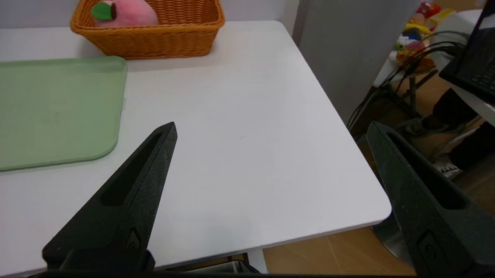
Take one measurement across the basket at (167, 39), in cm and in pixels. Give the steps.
Actual size ≈ 26.6 cm
Edges: (71, 29), (218, 29)
Size in the image = 218 - 71 = 147 px
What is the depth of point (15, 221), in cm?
31.6
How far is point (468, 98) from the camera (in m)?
0.572
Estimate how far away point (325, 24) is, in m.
0.917
